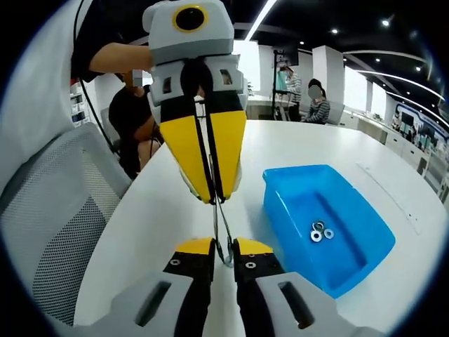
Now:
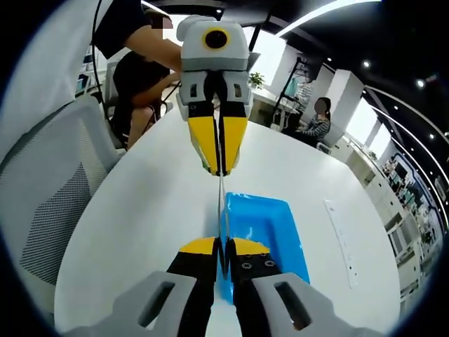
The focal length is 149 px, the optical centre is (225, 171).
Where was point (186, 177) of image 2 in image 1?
hidden
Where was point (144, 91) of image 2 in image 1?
[142, 125]
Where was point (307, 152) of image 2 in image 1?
[320, 129]
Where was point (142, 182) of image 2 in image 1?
[161, 195]
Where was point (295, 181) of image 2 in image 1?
[322, 154]
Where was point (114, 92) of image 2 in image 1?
[114, 136]
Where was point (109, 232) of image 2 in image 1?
[130, 257]
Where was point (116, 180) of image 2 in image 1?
[132, 200]
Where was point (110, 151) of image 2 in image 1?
[120, 174]
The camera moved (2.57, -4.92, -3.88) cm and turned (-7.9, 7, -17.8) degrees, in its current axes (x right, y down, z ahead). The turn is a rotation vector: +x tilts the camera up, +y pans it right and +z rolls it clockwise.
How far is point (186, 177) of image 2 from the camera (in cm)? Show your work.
In image 1: hidden, so can't triangulate
Estimated depth ≈ 29.8 cm
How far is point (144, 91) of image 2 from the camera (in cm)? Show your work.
In image 1: (142, 125)
Lens distortion: too large to triangulate
Estimated depth ≈ 63.5 cm
